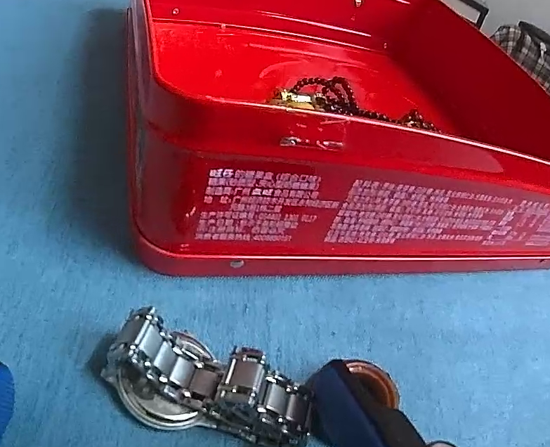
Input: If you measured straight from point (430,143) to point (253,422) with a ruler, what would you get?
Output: 9.3 centimeters
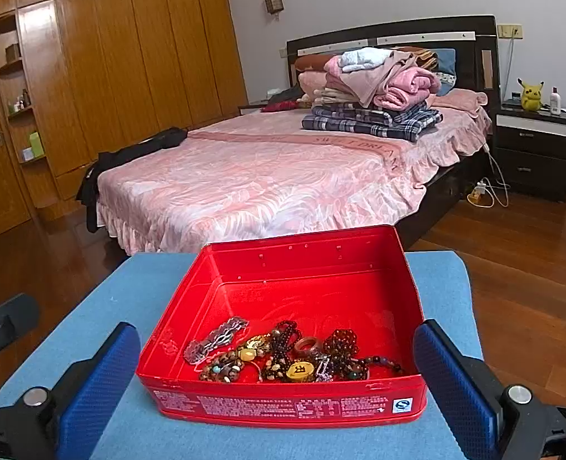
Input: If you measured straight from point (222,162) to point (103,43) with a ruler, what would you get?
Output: 243.8 centimeters
